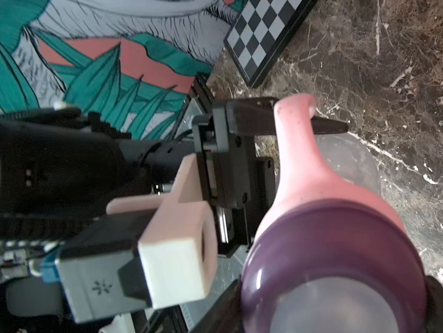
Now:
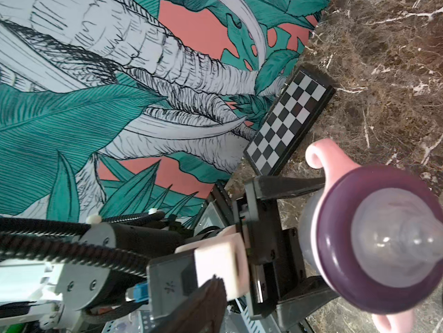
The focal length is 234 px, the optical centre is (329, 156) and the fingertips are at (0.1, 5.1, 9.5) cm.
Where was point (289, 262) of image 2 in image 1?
[260, 196]
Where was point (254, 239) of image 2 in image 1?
[223, 178]
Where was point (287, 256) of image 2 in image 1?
[258, 190]
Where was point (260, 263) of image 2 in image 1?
[228, 207]
